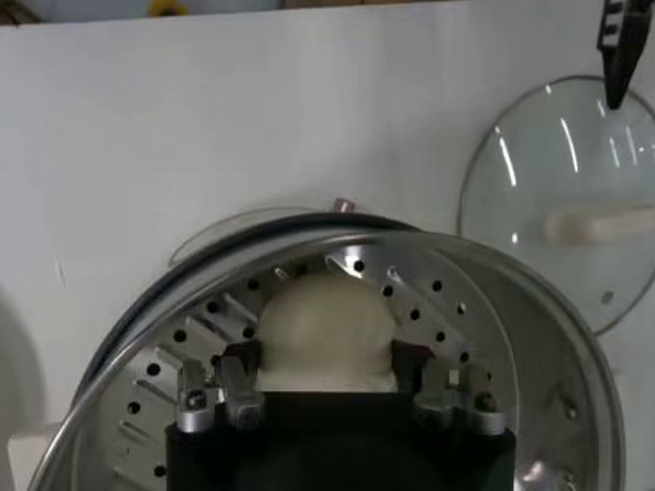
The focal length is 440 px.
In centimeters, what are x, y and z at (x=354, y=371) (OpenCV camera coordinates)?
(1.4, 6.9, 24.1)

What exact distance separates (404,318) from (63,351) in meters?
0.28

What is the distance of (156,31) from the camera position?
1.096 feet

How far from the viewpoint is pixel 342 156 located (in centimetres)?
39.6

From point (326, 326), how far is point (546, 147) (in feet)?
1.12

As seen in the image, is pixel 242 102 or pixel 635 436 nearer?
pixel 242 102

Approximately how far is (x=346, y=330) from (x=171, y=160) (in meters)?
0.21

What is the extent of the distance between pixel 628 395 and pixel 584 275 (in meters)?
0.18

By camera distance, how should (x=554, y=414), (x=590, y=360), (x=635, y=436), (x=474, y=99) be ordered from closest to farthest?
(x=590, y=360) < (x=554, y=414) < (x=474, y=99) < (x=635, y=436)

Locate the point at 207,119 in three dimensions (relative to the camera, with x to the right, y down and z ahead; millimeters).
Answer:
(-99, -104, 355)

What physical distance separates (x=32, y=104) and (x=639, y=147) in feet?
1.94

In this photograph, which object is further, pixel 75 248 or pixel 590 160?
pixel 590 160

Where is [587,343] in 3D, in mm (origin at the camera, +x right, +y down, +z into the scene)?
(128, 48, 221)

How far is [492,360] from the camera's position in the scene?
29.4cm

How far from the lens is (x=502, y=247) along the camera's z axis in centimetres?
45.8

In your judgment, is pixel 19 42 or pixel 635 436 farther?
pixel 635 436

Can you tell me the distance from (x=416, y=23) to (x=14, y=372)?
45.6cm

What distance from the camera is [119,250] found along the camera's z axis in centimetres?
34.7

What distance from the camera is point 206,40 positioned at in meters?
0.35

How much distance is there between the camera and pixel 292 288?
0.829 ft

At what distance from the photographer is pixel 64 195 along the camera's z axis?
329 mm

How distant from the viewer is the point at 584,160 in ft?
1.56

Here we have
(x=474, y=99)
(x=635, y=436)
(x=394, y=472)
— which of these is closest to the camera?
(x=394, y=472)
